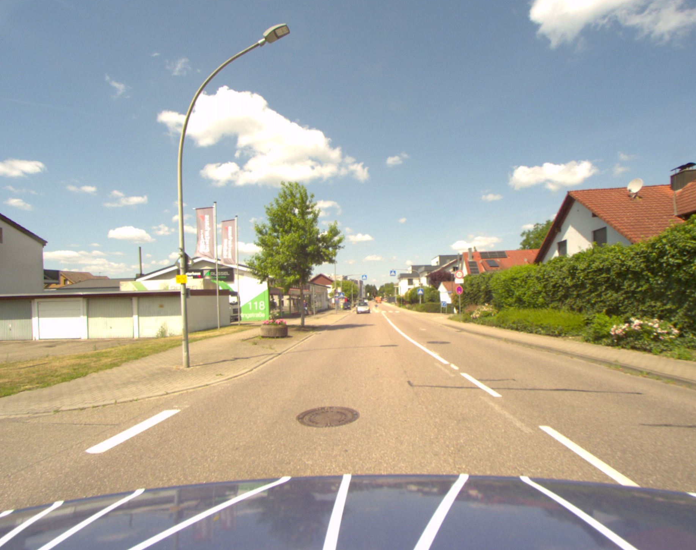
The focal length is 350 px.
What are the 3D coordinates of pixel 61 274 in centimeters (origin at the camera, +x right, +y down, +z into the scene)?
(-2583, 1, 3112)

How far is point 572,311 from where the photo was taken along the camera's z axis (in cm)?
1344

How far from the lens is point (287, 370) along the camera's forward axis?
8635 millimetres

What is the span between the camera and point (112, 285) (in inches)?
1947

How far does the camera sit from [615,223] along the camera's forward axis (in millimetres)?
17485

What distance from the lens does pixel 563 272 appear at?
13481 millimetres

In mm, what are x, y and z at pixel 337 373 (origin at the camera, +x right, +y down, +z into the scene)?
(-256, 2331, 7953)

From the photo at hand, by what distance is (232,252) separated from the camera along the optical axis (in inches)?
889

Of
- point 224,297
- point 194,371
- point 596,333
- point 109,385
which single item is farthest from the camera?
point 224,297

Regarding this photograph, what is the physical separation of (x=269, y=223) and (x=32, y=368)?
457 inches

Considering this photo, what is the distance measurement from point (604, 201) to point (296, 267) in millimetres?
18006

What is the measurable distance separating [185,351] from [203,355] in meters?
1.12

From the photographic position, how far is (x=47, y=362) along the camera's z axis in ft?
34.0

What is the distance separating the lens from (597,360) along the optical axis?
8631 mm

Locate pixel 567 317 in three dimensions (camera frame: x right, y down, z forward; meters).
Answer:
(8.14, 1.60, 12.71)

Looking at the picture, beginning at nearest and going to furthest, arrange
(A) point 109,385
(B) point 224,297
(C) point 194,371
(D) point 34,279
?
(A) point 109,385 < (C) point 194,371 < (B) point 224,297 < (D) point 34,279

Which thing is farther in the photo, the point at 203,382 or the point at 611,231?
the point at 611,231

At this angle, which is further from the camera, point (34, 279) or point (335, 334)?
point (34, 279)

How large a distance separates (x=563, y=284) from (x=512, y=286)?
3.86m

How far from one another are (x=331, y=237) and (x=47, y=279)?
94.8ft

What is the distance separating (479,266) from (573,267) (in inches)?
1386

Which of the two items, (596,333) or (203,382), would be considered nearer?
(203,382)

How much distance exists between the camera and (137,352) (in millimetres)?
11395
